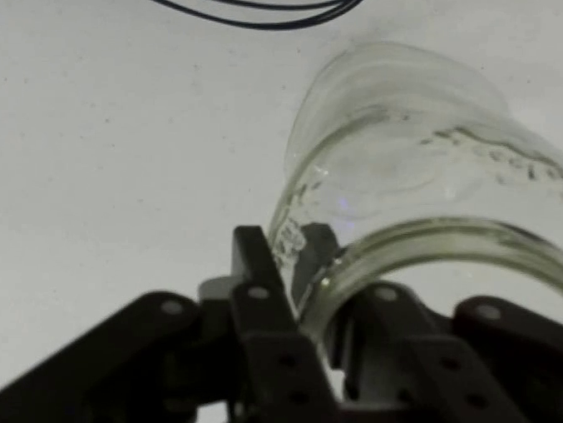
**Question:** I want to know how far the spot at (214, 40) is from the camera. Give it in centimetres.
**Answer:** I'd say 25.5 centimetres.

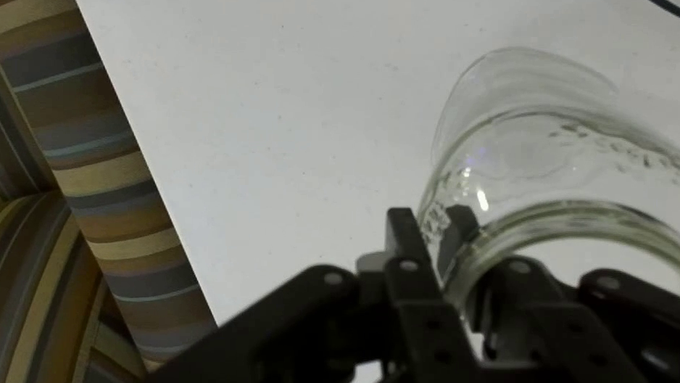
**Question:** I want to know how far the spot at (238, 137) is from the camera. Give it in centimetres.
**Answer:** I'd say 33.5 centimetres.

